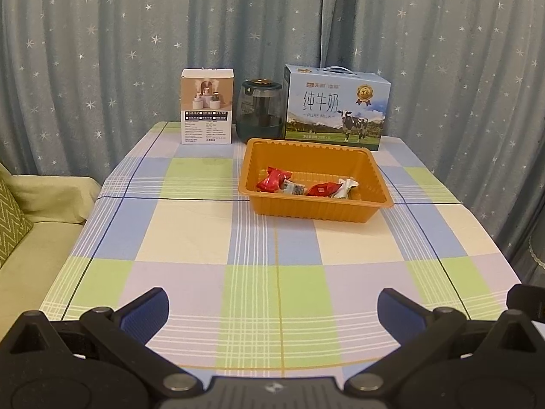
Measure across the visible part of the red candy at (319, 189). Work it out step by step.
True span ≈ 5.8 cm
Edge pixels: (309, 189), (338, 189)
Span in the image = 338 - 309 = 29 px
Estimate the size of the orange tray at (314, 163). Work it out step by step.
True span ≈ 27.6 cm
Edge pixels: (240, 174), (386, 186)
Span in the image = sqrt((386 - 240)^2 + (186 - 174)^2) = 146 px
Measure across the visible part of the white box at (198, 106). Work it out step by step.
True span ≈ 13.3 cm
Edge pixels: (180, 106), (232, 106)
Span in the image = 232 - 180 = 52 px
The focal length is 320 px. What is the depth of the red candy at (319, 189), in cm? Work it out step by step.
Depth = focal length * true span / span in the image = 320 * 5.8 / 29 = 64.0 cm
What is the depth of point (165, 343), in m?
0.353
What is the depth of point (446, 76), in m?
0.917
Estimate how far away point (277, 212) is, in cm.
57.7
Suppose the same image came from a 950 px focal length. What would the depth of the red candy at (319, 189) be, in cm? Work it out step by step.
Depth = focal length * true span / span in the image = 950 * 5.8 / 29 = 190.0 cm
